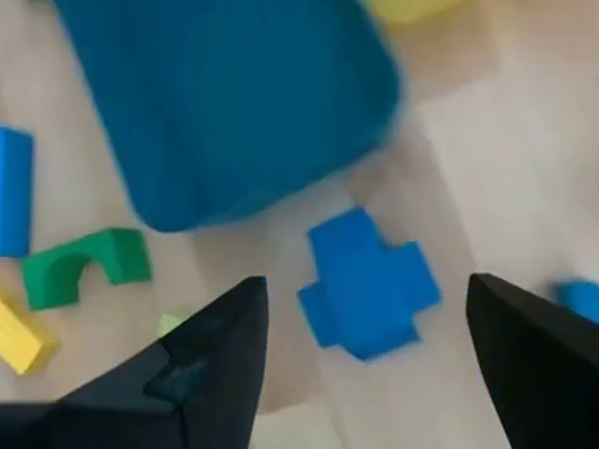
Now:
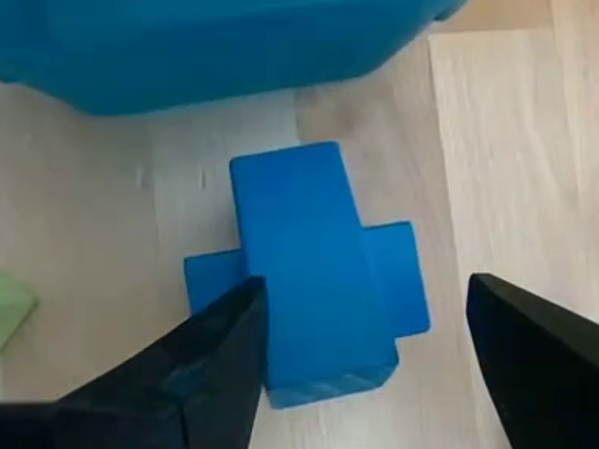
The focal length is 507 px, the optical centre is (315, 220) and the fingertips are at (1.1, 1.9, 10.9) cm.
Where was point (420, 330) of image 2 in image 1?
[431, 303]
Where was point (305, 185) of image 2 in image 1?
[350, 237]
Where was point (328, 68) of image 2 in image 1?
[352, 156]
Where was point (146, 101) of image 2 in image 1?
[258, 209]
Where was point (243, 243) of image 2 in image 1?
[321, 278]
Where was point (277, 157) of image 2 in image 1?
[333, 224]
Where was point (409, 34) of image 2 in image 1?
[386, 128]
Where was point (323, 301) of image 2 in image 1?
[362, 302]
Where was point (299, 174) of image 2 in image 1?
[346, 232]
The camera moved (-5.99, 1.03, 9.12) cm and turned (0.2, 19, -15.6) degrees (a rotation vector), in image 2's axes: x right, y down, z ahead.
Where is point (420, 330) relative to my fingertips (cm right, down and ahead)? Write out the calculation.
Same point in image 1: (431, 303)
Lens distortion: small
Without the rotation = (431, 303) rotated by (-0.2, -19, 15.6) degrees = (236, 309)
Shift in x = 236 - 420 = -184 px
Pixels from centre = 236 - 315 = -79 px
Depth = (focal length × move right - pixels from centre × move ahead) / shift = (507 × (-5.99) - (-79) × 9.12) / (-184) = (-3036.93 - (-720.48)) / (-184) = -2316.45 / (-184) = 12.6 cm
Right of the camera = (x - centre x) × depth / focal length = (420 - 315) × 12.6 / 507 = 2.6 cm
Down from the camera = (y - centre y) × depth / focal length = (330 - 220) × 12.6 / 507 = 2.7 cm
From the fingertips = (right, down, depth) - fingertips = (2.6, 2.7, 12.6) - (1.1, 1.9, 10.9) = (1.5, 0.8, 1.7) cm
Between the fingers? maybe
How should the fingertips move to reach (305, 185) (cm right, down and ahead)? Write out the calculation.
Same point in image 1: (350, 237)
Lens distortion: small
Without the rotation = (350, 237) rotated by (-0.2, -19, 15.6) degrees = (174, 225)
Shift in x = 174 - 305 = -131 px
Pixels from centre = 174 - 315 = -141 px
Depth = (focal length × move right - pixels from centre × move ahead) / shift = (507 × (-5.99) - (-141) × 9.12) / (-131) = (-3036.93 - (-1285.92)) / (-131) = -1751.01 / (-131) = 13.4 cm
Right of the camera = (x - centre x) × depth / focal length = (305 - 315) × 13.4 / 507 = -0.3 cm
Down from the camera = (y - centre y) × depth / focal length = (185 - 220) × 13.4 / 507 = -0.9 cm
From the fingertips = (right, down, depth) - fingertips = (-0.3, -0.9, 13.4) - (1.1, 1.9, 10.9) = (-1.4, -2.8, 2.5) cm
Between the fingers? no
